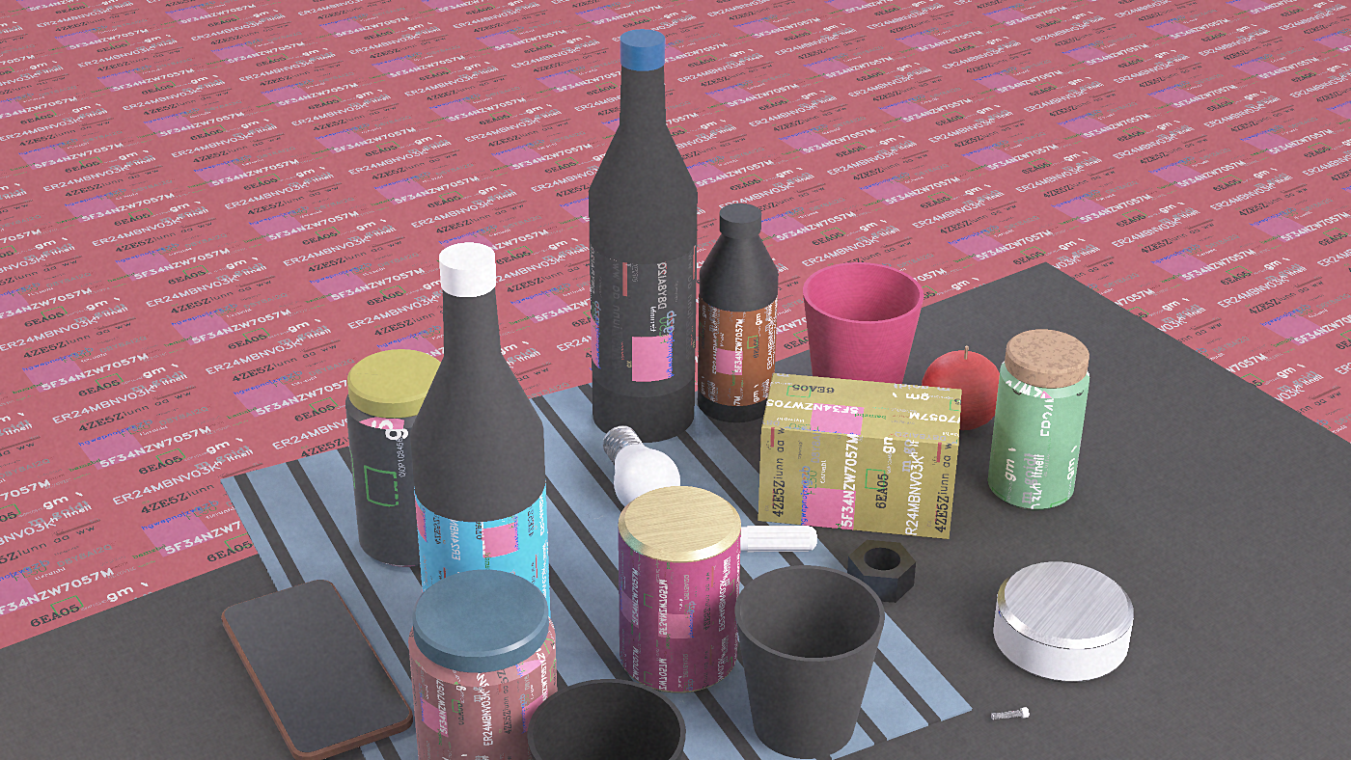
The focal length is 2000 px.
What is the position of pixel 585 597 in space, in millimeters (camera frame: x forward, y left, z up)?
(1309, 59, -143)

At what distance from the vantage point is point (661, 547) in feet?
3.85

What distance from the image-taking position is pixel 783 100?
13.397 ft

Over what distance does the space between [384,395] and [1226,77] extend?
3.29 metres

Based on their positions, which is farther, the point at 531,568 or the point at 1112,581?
the point at 1112,581

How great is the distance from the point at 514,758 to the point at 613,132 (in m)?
2.93

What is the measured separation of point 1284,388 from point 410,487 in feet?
7.28

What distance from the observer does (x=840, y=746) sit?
46.77 inches

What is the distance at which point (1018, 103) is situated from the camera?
13.384ft

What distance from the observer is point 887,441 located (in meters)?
1.33

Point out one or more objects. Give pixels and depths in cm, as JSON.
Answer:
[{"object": "bottle", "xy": [643, 260], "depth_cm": 137.5}, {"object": "jar", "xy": [386, 449], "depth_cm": 127.5}]

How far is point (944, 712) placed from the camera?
121.8cm

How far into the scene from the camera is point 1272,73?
421.2cm

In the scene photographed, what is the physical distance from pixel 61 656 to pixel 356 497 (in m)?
0.21

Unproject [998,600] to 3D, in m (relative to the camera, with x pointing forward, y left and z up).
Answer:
(1.262, -0.204, -0.139)

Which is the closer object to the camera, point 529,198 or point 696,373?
point 696,373

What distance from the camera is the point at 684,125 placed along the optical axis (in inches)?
156.77

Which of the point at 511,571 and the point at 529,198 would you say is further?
the point at 529,198
